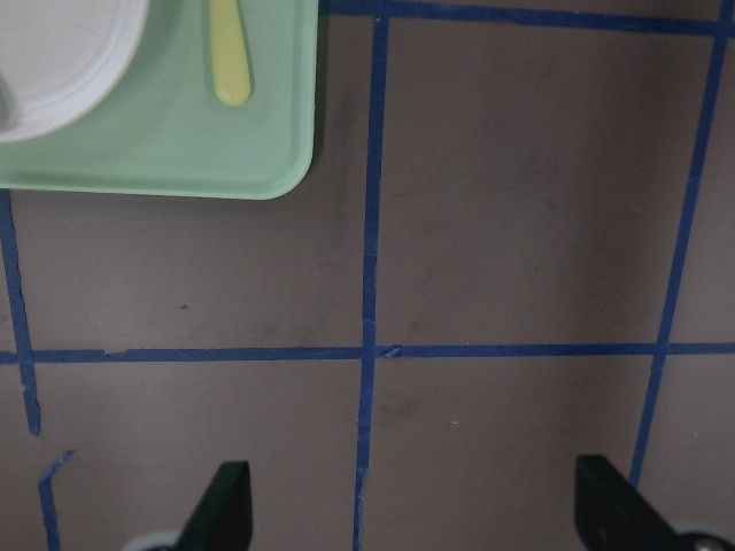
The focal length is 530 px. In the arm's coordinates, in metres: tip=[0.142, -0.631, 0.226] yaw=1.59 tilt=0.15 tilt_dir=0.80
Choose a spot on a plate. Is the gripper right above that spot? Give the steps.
Plate: pixel (67, 51)
Going straight down, the gripper lands at: (354, 291)
Error right in the image ≈ -0.170 m
Error up in the image ≈ 0.162 m
Image right, in the arm's axes = (cos(yaw), sin(yaw)) = (cos(1.59), sin(1.59)) = (-0.019, 1.000)
Image up, in the arm's axes = (-sin(yaw), cos(yaw)) = (-1.000, -0.019)
Move = error right · image right + error up · image up = -0.170 · (-0.019, 1.000) + 0.162 · (-1.000, -0.019) = (-0.159, -0.173) m
Target = tip + move = (0.142, -0.631) + (-0.159, -0.173) = (-0.017, -0.804) m
Distance to move = √((-0.159)² + (-0.173)²) = 0.235 m
Lined up (within 0.02 m)? 0.235 ≥ 0.02, so no
